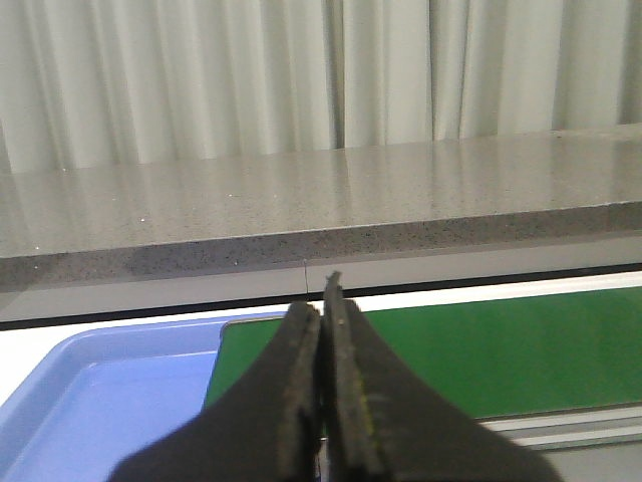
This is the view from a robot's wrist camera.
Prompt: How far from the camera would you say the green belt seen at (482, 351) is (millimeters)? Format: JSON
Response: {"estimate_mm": 370}

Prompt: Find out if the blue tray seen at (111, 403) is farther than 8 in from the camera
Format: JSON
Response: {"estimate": true}

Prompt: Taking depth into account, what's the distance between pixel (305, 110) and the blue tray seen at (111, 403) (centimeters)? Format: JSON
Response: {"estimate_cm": 81.2}

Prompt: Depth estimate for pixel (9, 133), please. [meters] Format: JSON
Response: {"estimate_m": 1.072}

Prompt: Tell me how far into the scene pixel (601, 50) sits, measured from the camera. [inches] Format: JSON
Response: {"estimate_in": 44.2}

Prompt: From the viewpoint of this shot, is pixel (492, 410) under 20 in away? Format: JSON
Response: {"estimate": true}

